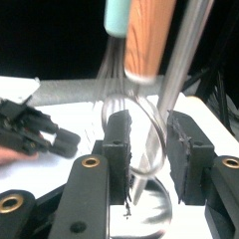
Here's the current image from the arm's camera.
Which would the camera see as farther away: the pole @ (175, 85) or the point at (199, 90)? the point at (199, 90)
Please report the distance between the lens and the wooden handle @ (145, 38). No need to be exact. 12 centimetres
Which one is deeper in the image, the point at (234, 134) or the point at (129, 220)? the point at (234, 134)
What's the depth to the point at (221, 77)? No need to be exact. 141 centimetres
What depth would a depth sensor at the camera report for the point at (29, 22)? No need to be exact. 103 centimetres
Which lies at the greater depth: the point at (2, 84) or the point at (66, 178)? the point at (66, 178)
